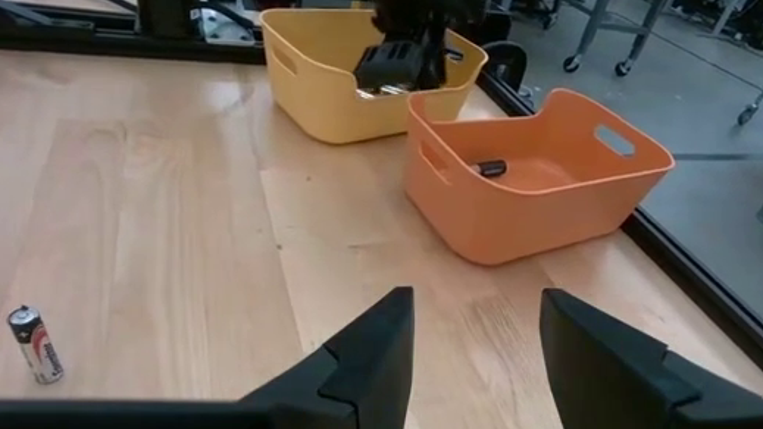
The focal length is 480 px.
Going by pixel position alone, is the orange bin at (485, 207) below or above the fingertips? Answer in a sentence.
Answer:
The orange bin at (485, 207) appears above the fingertips in the camera image.
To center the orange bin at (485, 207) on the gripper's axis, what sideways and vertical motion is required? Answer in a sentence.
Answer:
The gripper should go 22 millimetres to the right and 47 millimetres down.
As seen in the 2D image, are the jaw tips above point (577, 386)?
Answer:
Yes.
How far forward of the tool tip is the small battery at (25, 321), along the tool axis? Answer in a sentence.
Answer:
In the gripper's forward direction, the gap from the tips to the small battery at (25, 321) measures 72 millimetres.
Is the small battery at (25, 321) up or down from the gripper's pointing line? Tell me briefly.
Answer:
Move the gripper down.
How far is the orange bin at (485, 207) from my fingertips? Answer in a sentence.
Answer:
Measured at the fingertips, my distance to the orange bin at (485, 207) is 209 millimetres.
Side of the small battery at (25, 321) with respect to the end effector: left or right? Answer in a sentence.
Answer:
With the gripper as reference, the small battery at (25, 321) sits to the left.
